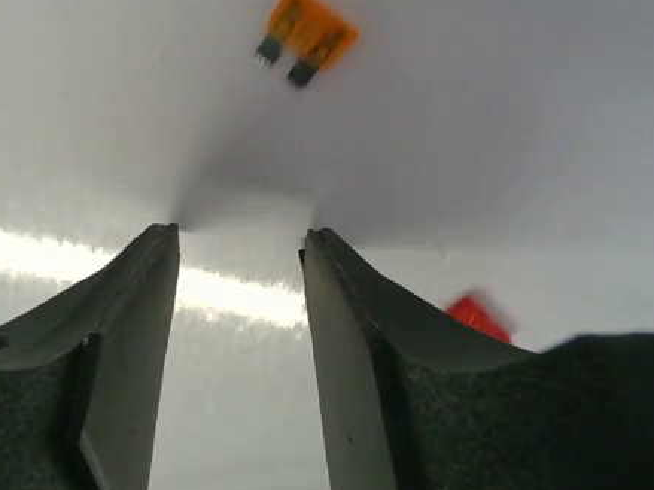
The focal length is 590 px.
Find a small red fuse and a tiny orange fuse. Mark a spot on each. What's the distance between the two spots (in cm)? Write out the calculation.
Small red fuse: at (471, 306), depth ≈ 15.4 cm
Tiny orange fuse: at (304, 26), depth ≈ 13.2 cm
Gap in the image plane ≈ 8.3 cm
Depth gap = 15.4 - 13.2 = 2.2 cm
Distance = √(gap in the image plane² + depth gap²) = √(8.3² + 2.2²) = 8.6 cm
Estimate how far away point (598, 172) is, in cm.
13.8
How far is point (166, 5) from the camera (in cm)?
13.4
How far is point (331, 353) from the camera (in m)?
0.108
